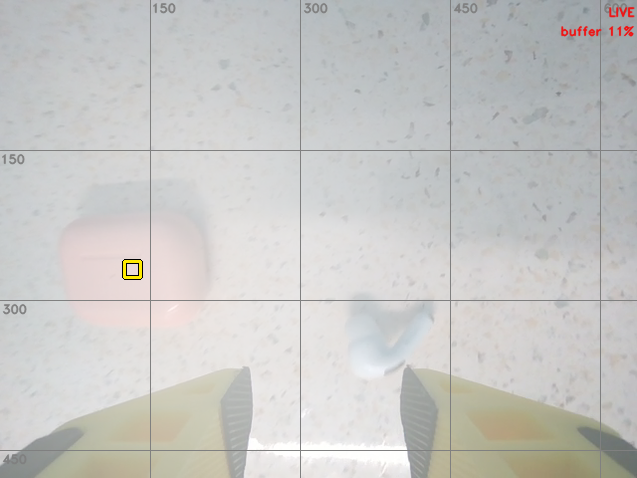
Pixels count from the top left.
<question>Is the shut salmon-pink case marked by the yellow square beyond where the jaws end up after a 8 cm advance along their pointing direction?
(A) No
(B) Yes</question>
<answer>(A) No</answer>
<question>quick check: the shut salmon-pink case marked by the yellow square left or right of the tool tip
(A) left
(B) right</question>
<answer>(A) left</answer>
